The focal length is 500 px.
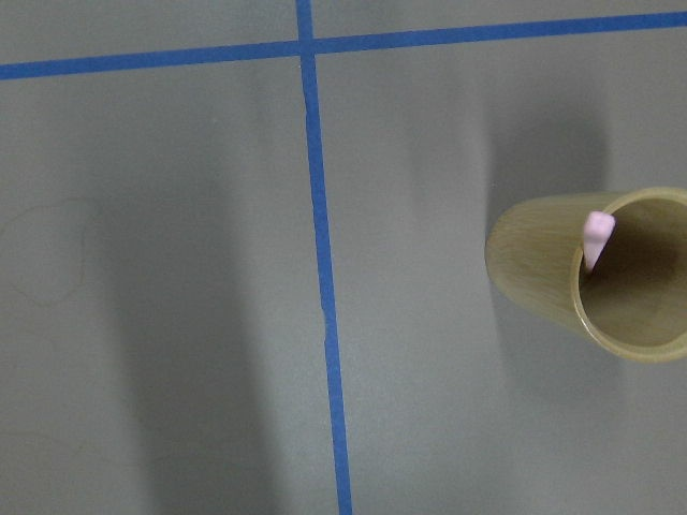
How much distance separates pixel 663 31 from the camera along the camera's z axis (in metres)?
0.340

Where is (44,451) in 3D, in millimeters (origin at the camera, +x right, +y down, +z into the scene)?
(-219, 142, 360)

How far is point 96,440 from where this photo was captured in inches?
14.17

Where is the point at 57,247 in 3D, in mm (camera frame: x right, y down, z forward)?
(-200, -6, 346)

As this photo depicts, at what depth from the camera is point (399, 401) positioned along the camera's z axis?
1.187 ft

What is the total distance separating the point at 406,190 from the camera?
13.67 inches

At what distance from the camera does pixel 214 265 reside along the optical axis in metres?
0.350

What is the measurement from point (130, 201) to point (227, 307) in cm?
9.9

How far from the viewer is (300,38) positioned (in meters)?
0.336

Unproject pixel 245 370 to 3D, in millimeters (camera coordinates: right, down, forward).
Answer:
(-72, 83, 357)

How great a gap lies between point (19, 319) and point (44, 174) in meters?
0.104

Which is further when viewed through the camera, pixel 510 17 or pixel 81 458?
pixel 81 458

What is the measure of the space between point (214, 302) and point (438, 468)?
0.673ft

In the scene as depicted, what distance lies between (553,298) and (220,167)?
0.228m

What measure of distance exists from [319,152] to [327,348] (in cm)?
13.9

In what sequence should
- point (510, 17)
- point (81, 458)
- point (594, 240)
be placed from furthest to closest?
point (81, 458), point (510, 17), point (594, 240)

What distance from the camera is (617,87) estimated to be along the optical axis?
343 millimetres

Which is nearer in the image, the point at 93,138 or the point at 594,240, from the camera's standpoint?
the point at 594,240

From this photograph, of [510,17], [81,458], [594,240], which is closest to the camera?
[594,240]

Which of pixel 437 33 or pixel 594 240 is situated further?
pixel 437 33

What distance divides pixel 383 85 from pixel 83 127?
0.207 m

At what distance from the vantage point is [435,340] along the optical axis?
1.174ft

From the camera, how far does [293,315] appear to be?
35.4 cm
